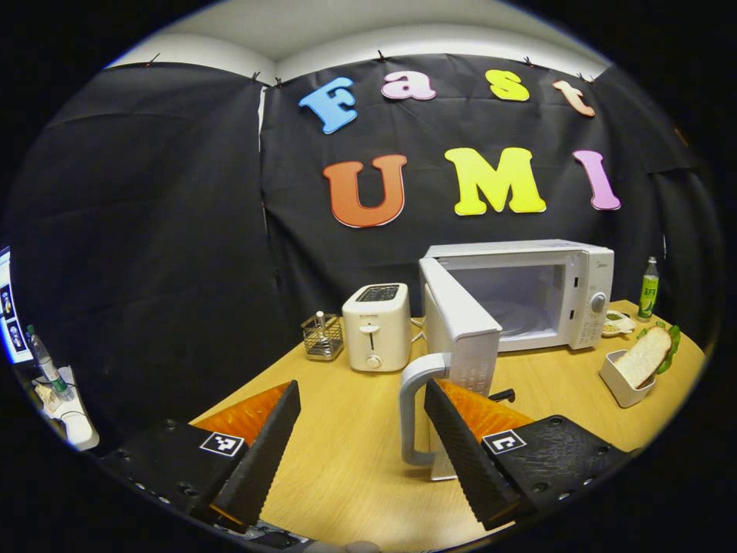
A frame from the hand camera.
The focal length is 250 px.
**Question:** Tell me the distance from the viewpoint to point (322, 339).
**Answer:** approx. 0.520m

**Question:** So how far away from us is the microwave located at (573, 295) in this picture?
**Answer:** approx. 0.359m

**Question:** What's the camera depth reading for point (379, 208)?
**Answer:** approx. 0.812m

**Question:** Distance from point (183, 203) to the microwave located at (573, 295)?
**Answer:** approx. 1.060m

